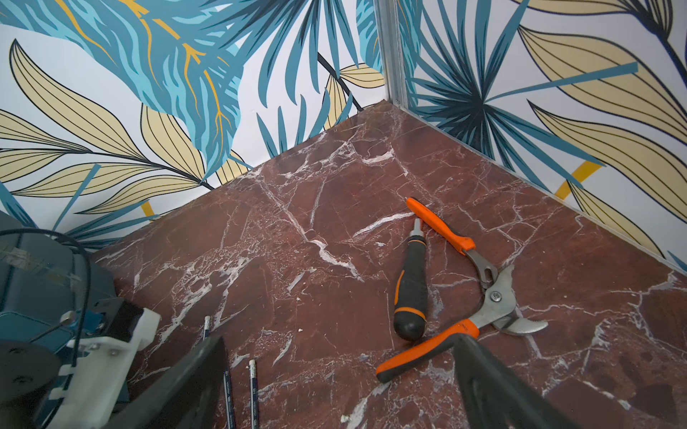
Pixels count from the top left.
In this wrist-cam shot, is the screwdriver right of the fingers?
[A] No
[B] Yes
[B] Yes
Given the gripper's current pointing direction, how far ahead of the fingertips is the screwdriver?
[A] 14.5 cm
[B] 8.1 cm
[A] 14.5 cm
